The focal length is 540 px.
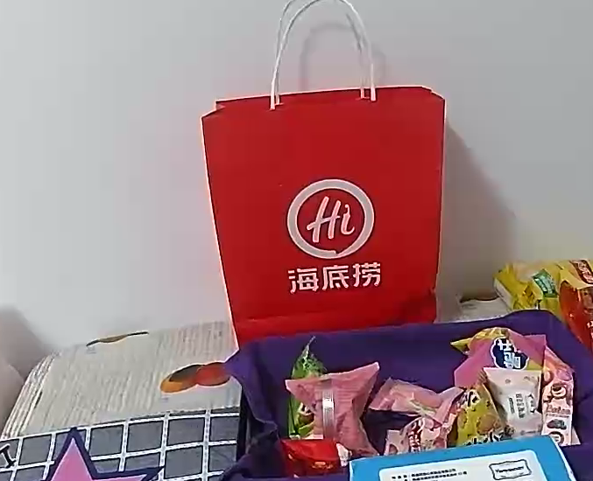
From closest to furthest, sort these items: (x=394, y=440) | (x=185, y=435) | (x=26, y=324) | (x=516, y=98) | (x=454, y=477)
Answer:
(x=454, y=477) < (x=394, y=440) < (x=185, y=435) < (x=516, y=98) < (x=26, y=324)

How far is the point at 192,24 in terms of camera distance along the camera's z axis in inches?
22.39

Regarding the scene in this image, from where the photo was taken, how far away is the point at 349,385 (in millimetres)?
430

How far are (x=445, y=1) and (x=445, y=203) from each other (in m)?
0.258

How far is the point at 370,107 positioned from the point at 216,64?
20.0 centimetres

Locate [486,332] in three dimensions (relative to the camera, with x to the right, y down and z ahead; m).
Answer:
(0.184, 0.087, 0.493)

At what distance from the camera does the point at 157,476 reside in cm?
43.7

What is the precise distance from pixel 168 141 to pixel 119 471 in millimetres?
359

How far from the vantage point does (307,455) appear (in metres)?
0.377

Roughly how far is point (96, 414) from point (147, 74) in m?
0.371

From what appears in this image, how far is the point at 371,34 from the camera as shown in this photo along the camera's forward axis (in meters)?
0.586

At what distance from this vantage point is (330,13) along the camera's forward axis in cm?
57.6

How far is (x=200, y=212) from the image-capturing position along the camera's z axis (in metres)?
0.647

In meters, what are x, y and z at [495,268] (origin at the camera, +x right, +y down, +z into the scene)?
(0.266, 0.032, 0.695)

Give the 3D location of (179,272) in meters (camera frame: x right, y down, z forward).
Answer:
(-0.147, 0.033, 0.669)

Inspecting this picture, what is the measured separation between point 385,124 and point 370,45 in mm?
149

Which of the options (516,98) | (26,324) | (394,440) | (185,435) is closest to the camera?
(394,440)

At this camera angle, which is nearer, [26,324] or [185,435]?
[185,435]

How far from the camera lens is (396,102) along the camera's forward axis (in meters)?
0.493

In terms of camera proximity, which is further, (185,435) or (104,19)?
(104,19)

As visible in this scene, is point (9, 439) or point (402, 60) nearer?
point (9, 439)

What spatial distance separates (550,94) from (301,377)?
464 mm

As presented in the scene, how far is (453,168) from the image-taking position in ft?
2.125
